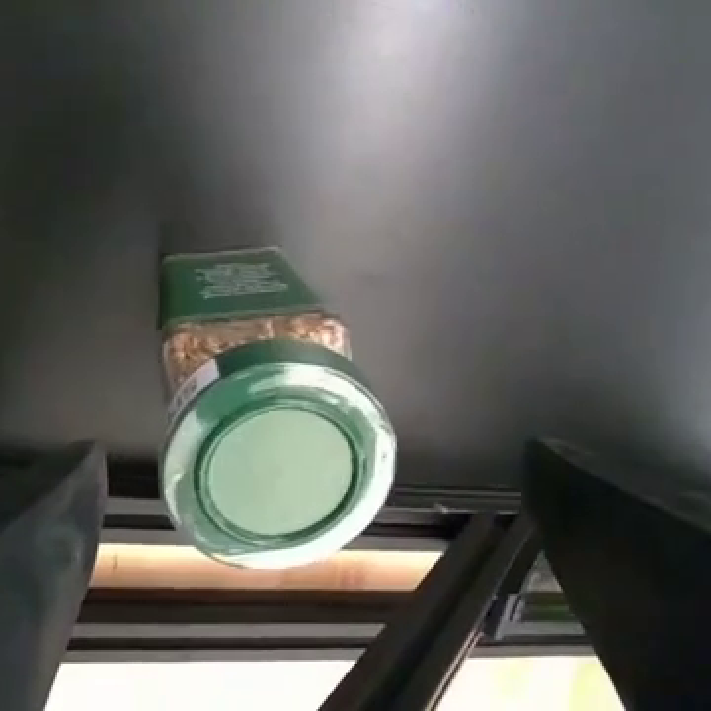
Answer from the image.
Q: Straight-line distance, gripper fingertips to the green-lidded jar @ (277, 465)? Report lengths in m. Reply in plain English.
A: My estimate: 0.012 m.
